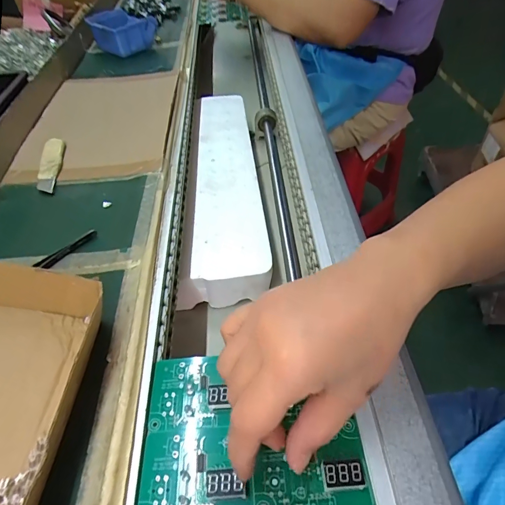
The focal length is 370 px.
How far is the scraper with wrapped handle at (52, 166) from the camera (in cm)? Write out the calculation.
Endpoints: (57, 138), (43, 192)
Physical span ≈ 6.8 cm
Span in pixels = √((57 - 43)² + (192 - 138)²) = 56 px
Distance = focal length · physical span / span in pixels = 370 · 6.8 / 56 = 44.9 cm
